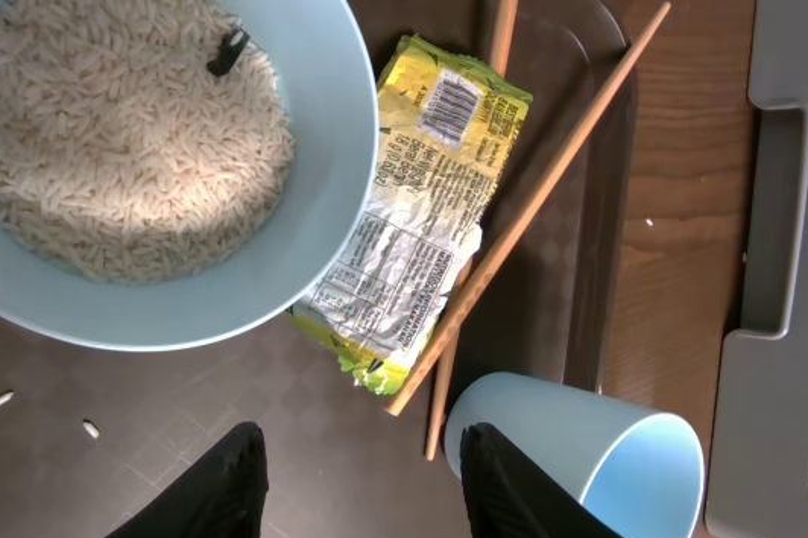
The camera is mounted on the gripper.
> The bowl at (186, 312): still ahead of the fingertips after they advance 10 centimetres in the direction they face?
Nope.
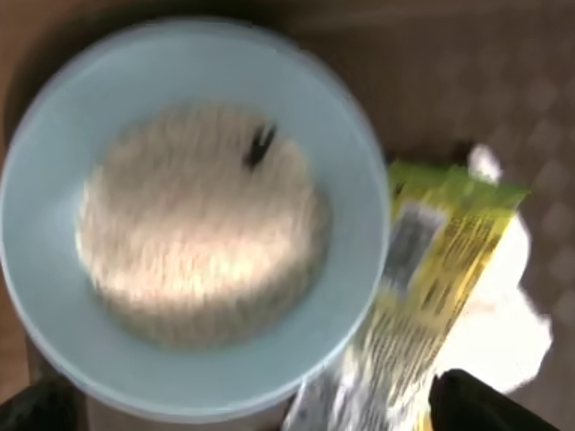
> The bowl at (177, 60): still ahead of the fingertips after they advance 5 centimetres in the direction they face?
Yep.
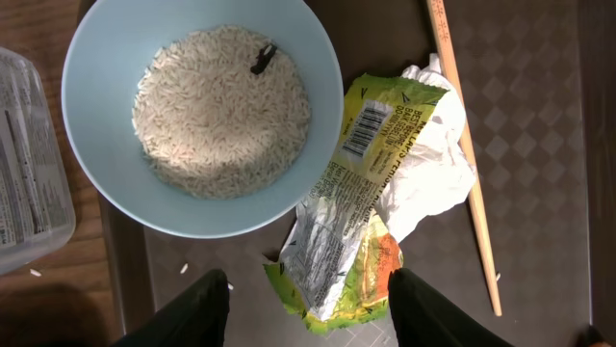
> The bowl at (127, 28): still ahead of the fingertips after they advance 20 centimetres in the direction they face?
Nope.
